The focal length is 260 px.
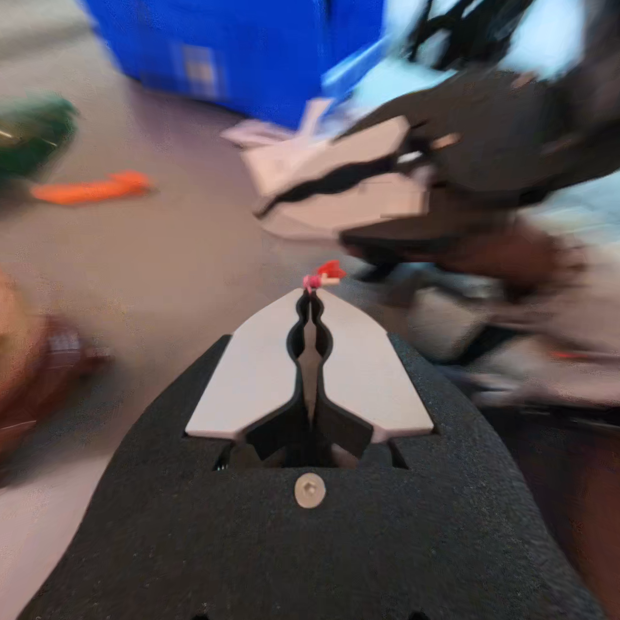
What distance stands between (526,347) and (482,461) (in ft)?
0.555

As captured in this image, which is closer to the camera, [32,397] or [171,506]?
[171,506]

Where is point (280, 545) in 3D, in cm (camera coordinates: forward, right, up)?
(4.3, -0.5, -3.9)

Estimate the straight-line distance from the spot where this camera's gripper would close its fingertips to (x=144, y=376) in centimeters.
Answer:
10.8

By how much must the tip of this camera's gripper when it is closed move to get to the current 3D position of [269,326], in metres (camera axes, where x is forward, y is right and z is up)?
(-0.045, -0.016, -0.015)

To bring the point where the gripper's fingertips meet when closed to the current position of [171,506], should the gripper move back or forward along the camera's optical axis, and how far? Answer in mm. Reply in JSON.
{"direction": "back", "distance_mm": 96}

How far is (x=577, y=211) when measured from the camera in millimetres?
1330

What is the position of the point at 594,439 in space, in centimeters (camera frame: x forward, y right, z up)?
(19.1, 20.8, -9.5)

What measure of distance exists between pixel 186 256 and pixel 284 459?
157mm

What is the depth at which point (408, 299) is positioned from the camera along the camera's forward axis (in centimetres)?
20.1

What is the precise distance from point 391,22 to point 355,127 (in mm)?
4021

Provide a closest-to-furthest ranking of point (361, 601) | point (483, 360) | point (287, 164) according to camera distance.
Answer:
1. point (361, 601)
2. point (483, 360)
3. point (287, 164)

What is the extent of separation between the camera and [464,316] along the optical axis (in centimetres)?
18.3

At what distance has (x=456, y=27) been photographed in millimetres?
1346

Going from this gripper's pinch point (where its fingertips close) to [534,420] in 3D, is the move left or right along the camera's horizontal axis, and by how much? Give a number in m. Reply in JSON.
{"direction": "right", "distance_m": 0.177}

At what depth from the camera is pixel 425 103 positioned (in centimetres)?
13.2

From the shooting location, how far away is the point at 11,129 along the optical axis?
89mm

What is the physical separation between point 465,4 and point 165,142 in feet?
6.463

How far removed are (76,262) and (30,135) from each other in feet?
0.387

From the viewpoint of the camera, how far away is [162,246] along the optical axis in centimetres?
20.0

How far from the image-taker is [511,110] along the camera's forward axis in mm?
113

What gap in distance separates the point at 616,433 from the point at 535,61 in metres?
3.479

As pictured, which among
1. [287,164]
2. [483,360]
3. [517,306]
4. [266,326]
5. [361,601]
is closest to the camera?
[361,601]

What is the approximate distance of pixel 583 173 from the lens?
0.341ft

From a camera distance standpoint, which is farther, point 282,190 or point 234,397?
point 282,190

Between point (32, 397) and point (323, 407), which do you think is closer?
point (323, 407)

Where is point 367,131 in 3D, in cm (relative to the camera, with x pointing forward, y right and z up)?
(14.0, 3.1, 9.6)
